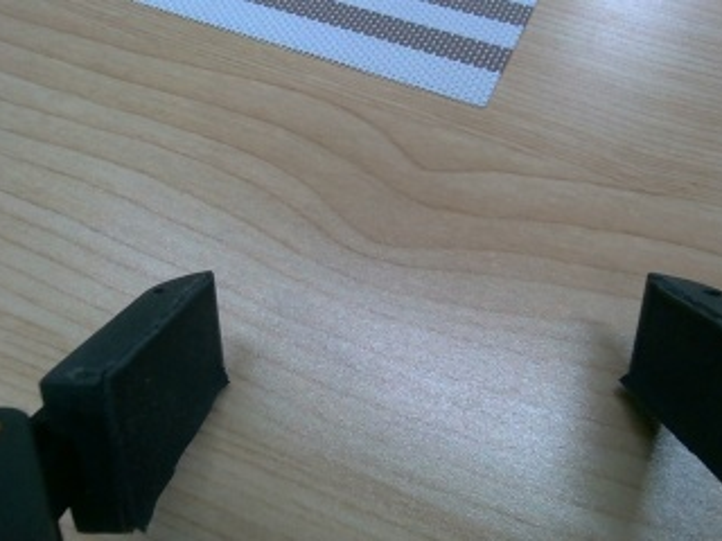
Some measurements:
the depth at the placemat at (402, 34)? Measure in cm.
Around 14.9 centimetres.
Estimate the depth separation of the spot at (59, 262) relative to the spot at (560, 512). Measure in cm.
Around 2.9 centimetres.
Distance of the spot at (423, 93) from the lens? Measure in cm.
Around 13.7 centimetres.
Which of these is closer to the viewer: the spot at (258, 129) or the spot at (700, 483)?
The spot at (700, 483).
